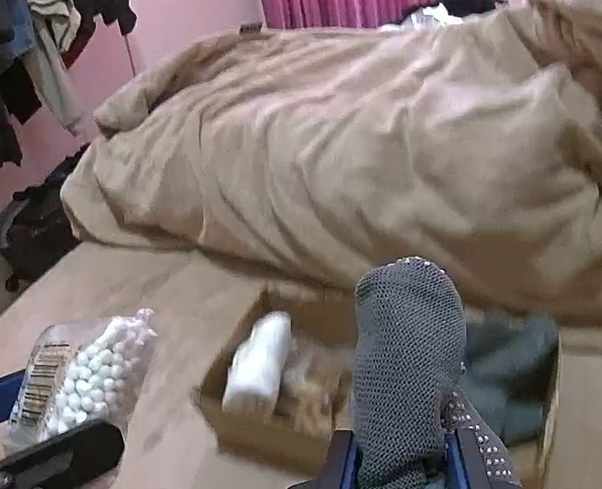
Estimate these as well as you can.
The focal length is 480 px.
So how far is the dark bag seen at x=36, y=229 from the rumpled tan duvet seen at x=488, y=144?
approx. 144.9 centimetres

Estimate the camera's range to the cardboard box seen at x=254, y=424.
approx. 31.6 centimetres

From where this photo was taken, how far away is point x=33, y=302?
approx. 66.8 centimetres

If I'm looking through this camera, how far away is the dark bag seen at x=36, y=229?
approx. 140.2 centimetres

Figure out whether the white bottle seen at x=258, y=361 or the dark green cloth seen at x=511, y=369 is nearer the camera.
the dark green cloth

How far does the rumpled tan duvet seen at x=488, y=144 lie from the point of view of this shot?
approx. 37.6 centimetres

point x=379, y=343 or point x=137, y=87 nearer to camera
point x=379, y=343

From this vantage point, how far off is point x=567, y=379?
approx. 34.7 centimetres

